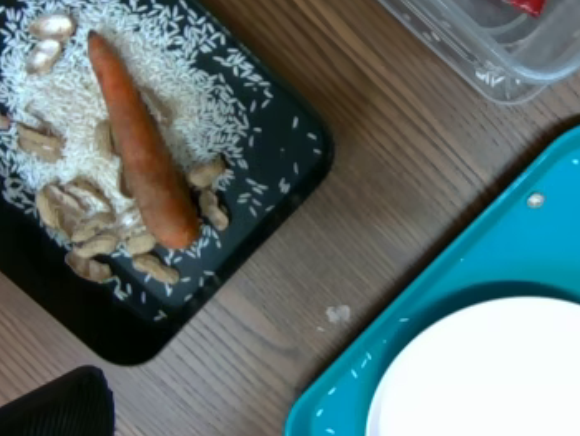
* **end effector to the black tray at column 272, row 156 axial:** 0.23 meters.
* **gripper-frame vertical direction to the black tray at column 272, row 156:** Down.
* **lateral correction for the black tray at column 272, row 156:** Left.
